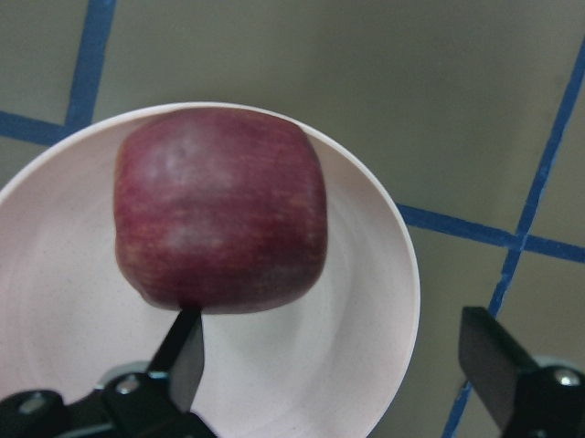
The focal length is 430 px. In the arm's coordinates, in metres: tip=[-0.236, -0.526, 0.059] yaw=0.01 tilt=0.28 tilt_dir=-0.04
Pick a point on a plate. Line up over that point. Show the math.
Plate: pixel (312, 367)
Spot straight below the gripper: (290, 267)
Offset right in the picture ≈ 0.009 m
Offset up in the picture ≈ -0.055 m
Picture right, in the arm's axes = (cos(yaw), sin(yaw)) = (cos(0.01), sin(0.01)) = (1.000, 0.010)
Picture up, in the arm's axes = (-sin(yaw), cos(yaw)) = (-0.010, 1.000)
Move = offset right × picture right + offset up × picture up = 0.009 × (1.000, 0.010) + (-0.055) × (-0.010, 1.000) = (0.010, -0.055) m
Goal = tip + move = (-0.236, -0.526) + (0.010, -0.055) = (-0.226, -0.581) m
Length of the move = √(0.010² + (-0.055)²) = 0.056 m
Lined up before the move (within 0.02 m)? 0.056 ≥ 0.02, so no
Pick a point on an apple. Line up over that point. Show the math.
Apple: pixel (220, 201)
Spot straight below the gripper: (290, 267)
Offset right in the picture ≈ -0.039 m
Offset up in the picture ≈ 0.049 m
Picture right, in the arm's axes = (cos(yaw), sin(yaw)) = (cos(0.01), sin(0.01)) = (1.000, 0.010)
Picture up, in the arm's axes = (-sin(yaw), cos(yaw)) = (-0.010, 1.000)
Move = offset right × picture right + offset up × picture up = -0.039 × (1.000, 0.010) + 0.049 × (-0.010, 1.000) = (-0.039, 0.049) m
Goal = tip + move = (-0.236, -0.526) + (-0.039, 0.049) = (-0.275, -0.477) m
Length of the move = √((-0.039)² + 0.049²) = 0.063 m
Lined up before the move (within 0.02 m)? 0.063 ≥ 0.02, so no
